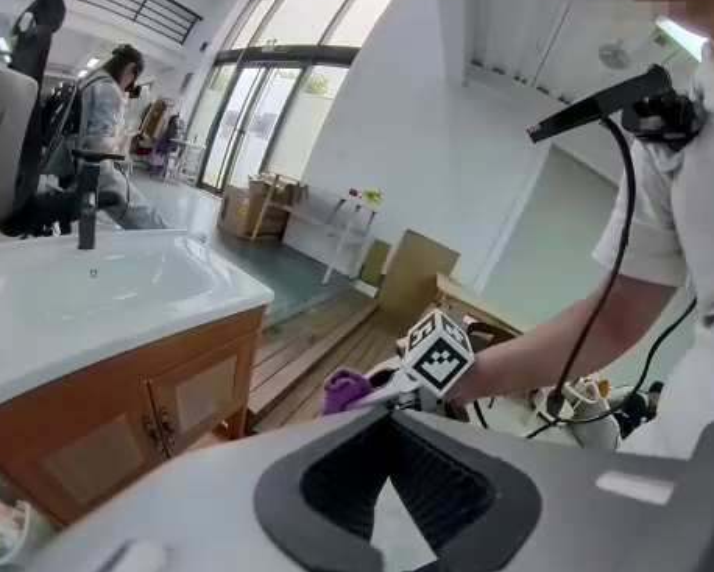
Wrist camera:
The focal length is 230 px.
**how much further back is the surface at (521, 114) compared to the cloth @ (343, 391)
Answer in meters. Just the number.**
1.50

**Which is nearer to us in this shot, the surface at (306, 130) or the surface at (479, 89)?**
surface at (479, 89)

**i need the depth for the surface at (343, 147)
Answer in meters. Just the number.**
2.59

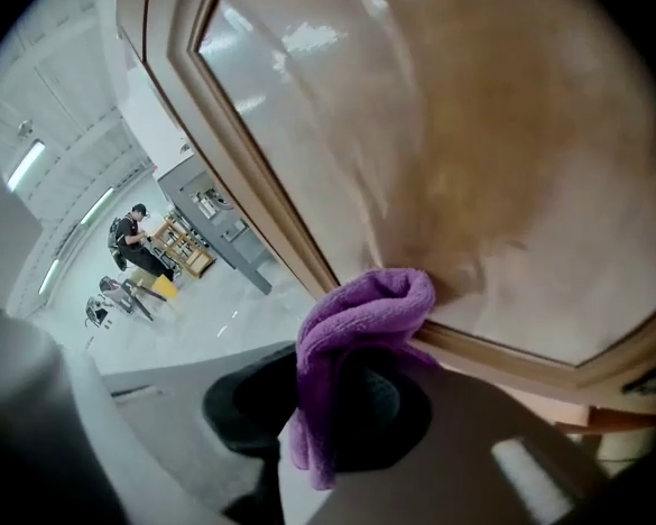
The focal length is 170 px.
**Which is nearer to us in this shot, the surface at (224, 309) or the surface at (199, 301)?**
surface at (224, 309)

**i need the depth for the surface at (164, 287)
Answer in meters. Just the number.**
1.63

